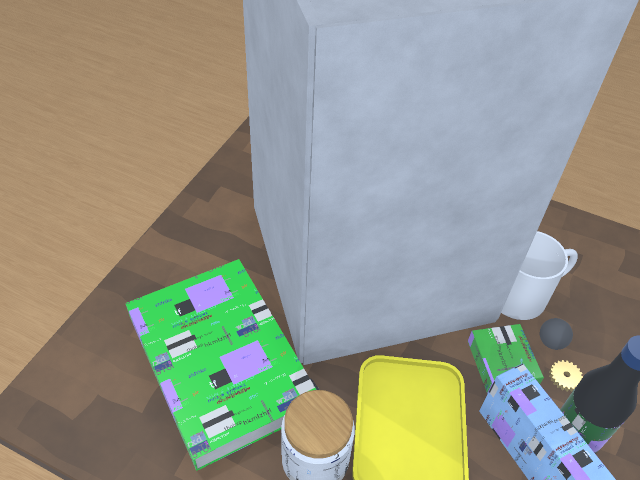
Query: Please tell me the depth of the book located at <218, 360> as seen from the camera. Roughly is fine. Reply in plain English.
Result: From the viewpoint of this photo, the book located at <218, 360> is 844mm away.
Query: Please tell me the depth of the mug located at <538, 290> as seen from the camera. Roughly is fine. Reply in plain English.
Result: From the viewpoint of this photo, the mug located at <538, 290> is 889mm away.
Query: Please tell me the depth of the jar located at <317, 437> as seen from the camera. Roughly is fine. Reply in plain English.
Result: From the viewpoint of this photo, the jar located at <317, 437> is 705mm away.
Query: Please tell me the depth of the box located at <502, 352> as seen from the camera. Roughly is fine. Reply in plain English.
Result: From the viewpoint of this photo, the box located at <502, 352> is 874mm away.
Query: Please tell me the depth of pixel <427, 423> as seen from the camera. Roughly is fine. Reply in plain English.
Result: From the viewpoint of this photo, pixel <427, 423> is 833mm away.
Query: Please tell me the depth of pixel <427, 262> as seen from the camera. Roughly is fine. Reply in plain English.
Result: From the viewpoint of this photo, pixel <427, 262> is 777mm away.
Query: So how far away from us is pixel <212, 317> in this picture? Roughly is fine. Reply in plain English.
Result: The camera is separated from pixel <212, 317> by 885mm.
Query: ok so pixel <604, 102> and pixel <191, 433>, which one is further away from the camera in this shot
Reply in plain English.
Result: Of pixel <604, 102> and pixel <191, 433>, the more remote from the camera is pixel <604, 102>.
